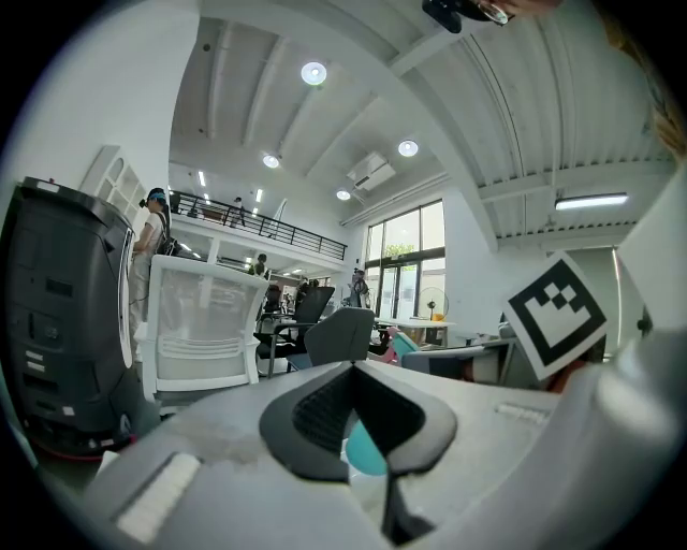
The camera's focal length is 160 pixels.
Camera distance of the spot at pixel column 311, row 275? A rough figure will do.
6.6 meters
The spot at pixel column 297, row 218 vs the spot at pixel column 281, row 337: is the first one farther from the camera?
yes
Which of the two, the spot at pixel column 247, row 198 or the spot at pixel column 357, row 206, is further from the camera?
the spot at pixel column 357, row 206
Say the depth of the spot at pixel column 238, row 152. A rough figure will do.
4.0 meters
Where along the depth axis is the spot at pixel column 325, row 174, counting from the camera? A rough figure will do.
5.2 meters
